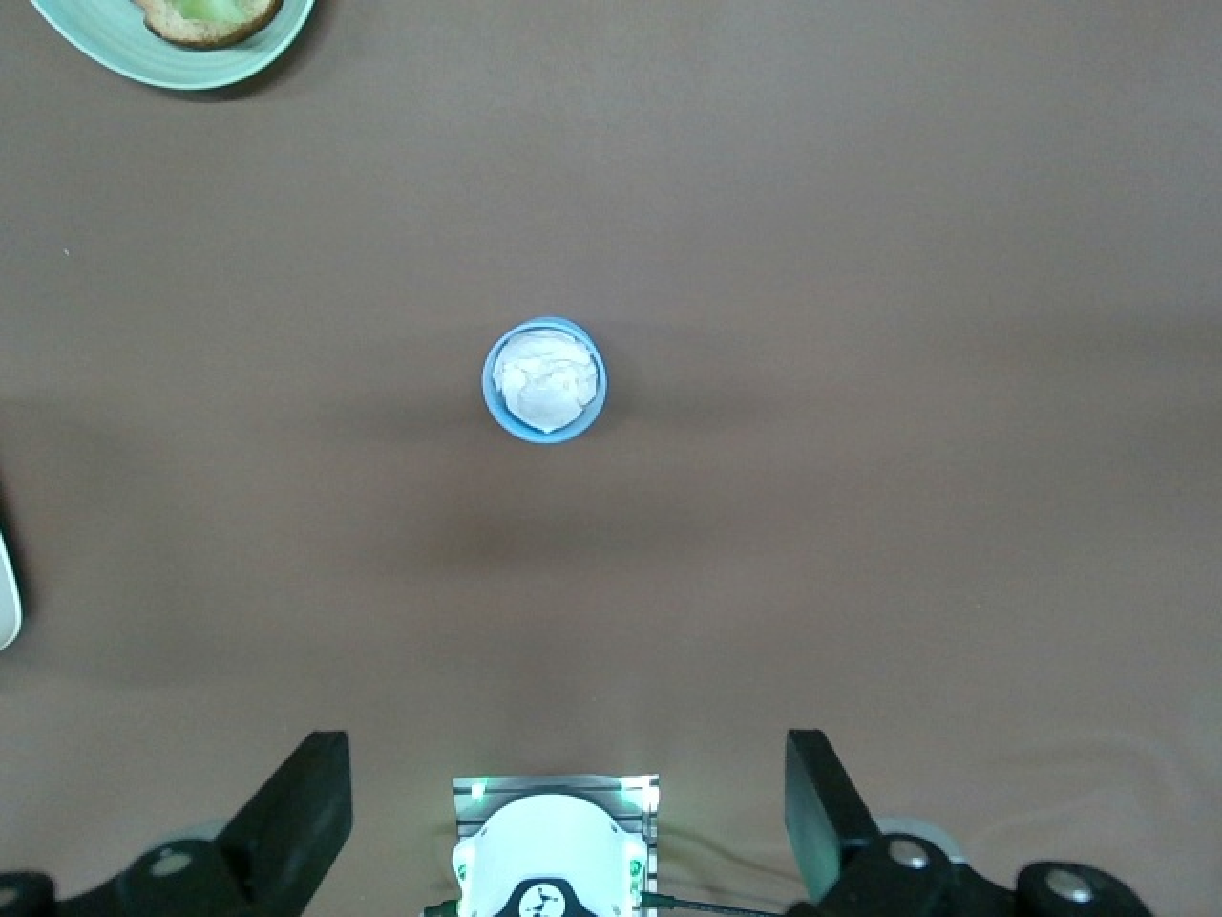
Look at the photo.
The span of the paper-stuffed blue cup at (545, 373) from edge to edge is 8.2 centimetres.
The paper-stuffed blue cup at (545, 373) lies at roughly 49.9 centimetres from the camera.
